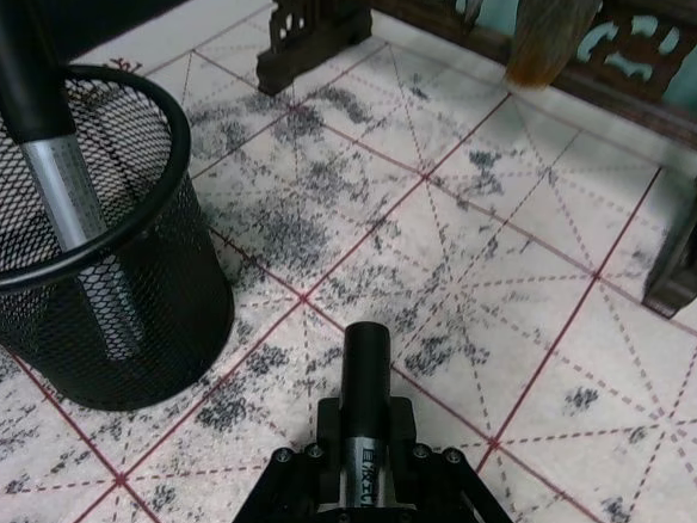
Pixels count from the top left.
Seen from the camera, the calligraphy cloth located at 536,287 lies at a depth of 0.221 metres.
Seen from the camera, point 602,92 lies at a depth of 0.215 metres.
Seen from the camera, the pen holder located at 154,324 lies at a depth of 0.153 metres.
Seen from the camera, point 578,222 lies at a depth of 0.245 metres.
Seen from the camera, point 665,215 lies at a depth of 0.249 metres.
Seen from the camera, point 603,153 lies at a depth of 0.276 metres.
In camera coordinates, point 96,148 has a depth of 0.180 metres.
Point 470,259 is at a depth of 0.230 metres.
